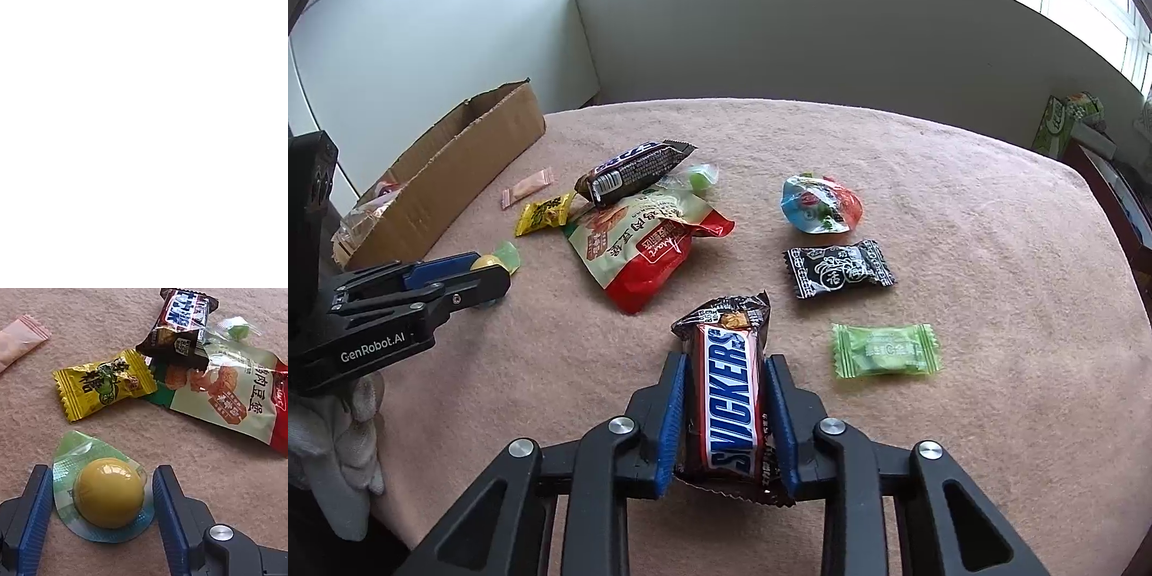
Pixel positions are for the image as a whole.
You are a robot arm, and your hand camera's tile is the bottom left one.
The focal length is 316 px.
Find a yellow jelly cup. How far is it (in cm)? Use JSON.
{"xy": [107, 492], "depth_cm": 10.8}
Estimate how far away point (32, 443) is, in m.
0.13
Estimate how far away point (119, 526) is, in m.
0.11
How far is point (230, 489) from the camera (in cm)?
13.1
